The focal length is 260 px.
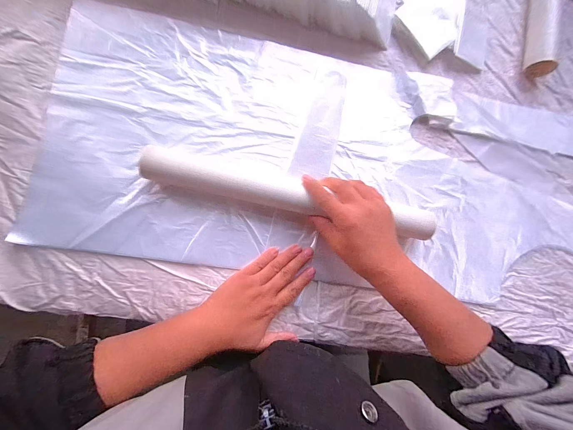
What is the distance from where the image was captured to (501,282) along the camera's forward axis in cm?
36.7

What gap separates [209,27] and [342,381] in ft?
1.39

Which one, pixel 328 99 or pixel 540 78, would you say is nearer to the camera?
pixel 328 99

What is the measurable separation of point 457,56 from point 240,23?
32.2 centimetres

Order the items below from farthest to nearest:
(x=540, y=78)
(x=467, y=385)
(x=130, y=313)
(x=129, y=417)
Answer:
(x=540, y=78), (x=130, y=313), (x=467, y=385), (x=129, y=417)

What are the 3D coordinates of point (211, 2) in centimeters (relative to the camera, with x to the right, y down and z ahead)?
(-10.3, -29.1, 35.2)

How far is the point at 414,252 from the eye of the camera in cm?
35.7

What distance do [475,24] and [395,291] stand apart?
1.432 feet

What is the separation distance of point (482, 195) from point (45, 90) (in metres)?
0.59

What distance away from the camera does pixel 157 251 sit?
0.31 metres

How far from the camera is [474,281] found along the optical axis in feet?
1.19

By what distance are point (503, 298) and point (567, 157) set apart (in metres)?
0.25

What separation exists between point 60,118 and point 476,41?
0.59 m

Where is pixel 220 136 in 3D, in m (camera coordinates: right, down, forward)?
(-0.085, -0.102, 0.335)

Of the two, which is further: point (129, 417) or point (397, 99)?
point (397, 99)

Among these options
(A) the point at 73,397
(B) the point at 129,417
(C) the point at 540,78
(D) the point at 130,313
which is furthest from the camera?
(C) the point at 540,78

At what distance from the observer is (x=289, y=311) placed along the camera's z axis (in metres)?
0.33

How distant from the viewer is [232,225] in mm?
325

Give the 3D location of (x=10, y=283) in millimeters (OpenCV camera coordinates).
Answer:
(-315, 78, 293)

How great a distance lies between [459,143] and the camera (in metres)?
0.38

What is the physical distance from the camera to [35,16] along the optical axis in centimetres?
31.2

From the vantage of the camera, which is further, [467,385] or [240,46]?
[240,46]

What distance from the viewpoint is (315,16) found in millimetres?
350
